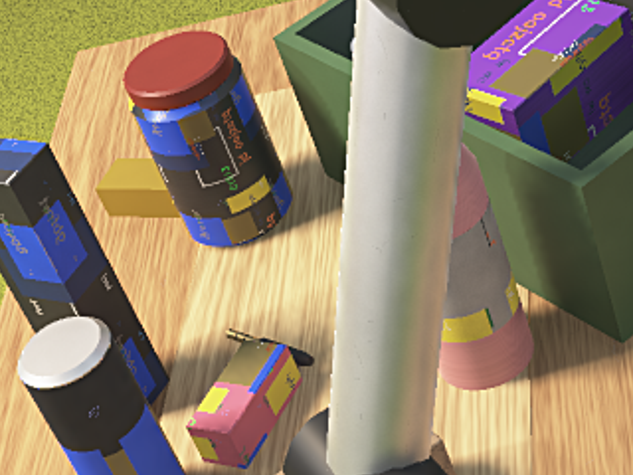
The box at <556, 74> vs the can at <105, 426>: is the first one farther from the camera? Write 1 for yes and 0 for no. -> 1
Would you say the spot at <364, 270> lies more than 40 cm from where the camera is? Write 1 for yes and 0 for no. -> 1
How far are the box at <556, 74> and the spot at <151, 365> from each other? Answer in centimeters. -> 32.0
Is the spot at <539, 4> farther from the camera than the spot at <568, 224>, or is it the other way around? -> spot at <539, 4>
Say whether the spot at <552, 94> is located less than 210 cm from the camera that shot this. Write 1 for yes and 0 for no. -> 1
